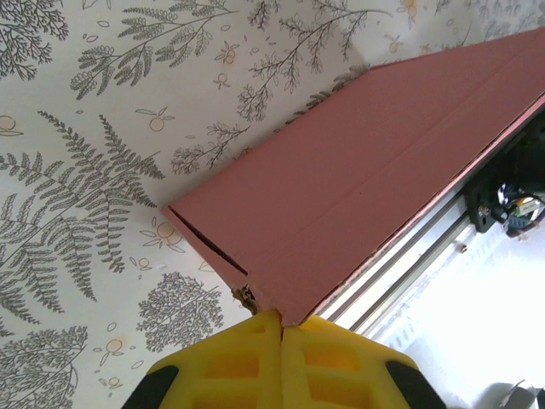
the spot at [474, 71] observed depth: 7 inches
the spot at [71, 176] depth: 7 inches
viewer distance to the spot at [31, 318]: 7 inches
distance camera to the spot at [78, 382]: 8 inches
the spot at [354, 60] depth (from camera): 10 inches
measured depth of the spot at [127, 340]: 9 inches
